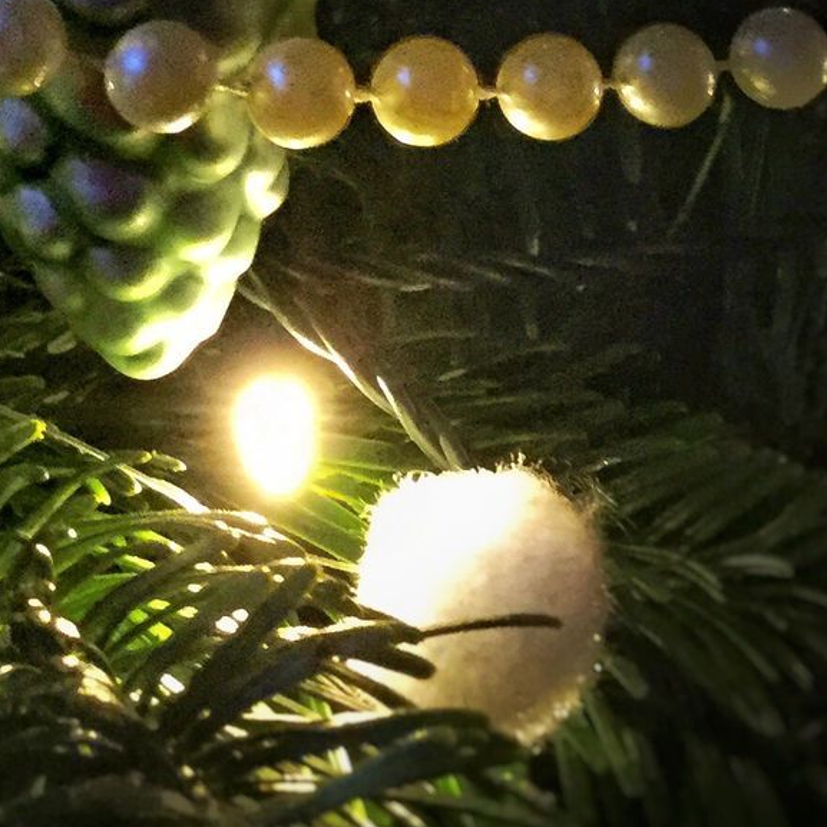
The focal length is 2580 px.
What's the z-distance of the warm white light bulb located at (x=277, y=432) from the camera? Answer in a sentence. Seen from the camera, the warm white light bulb located at (x=277, y=432) lies at a depth of 20 centimeters.
0.88 centimeters of clearance, enough for the white pom pom located at (x=483, y=581)? Write 1 for yes and 0 for no. 0
distance from the white pom pom located at (x=483, y=581) to the warm white light bulb located at (x=277, y=432)? Answer in a sentence. The white pom pom located at (x=483, y=581) and the warm white light bulb located at (x=277, y=432) sit about 3 centimeters from each other.
